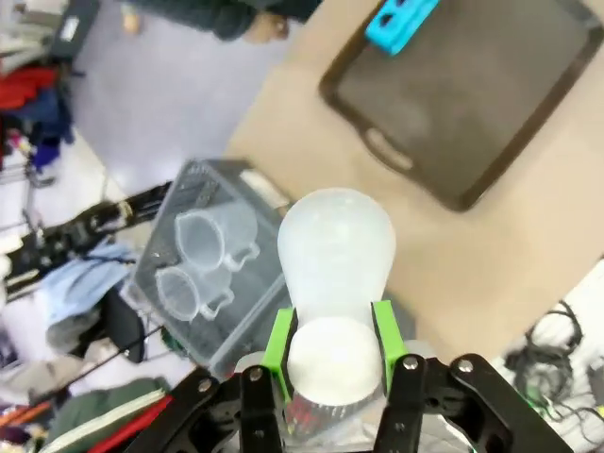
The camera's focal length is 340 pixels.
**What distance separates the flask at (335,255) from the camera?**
17.5 cm

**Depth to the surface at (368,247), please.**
18.5 cm

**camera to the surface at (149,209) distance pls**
127.0 cm

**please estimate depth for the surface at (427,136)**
45.9 cm

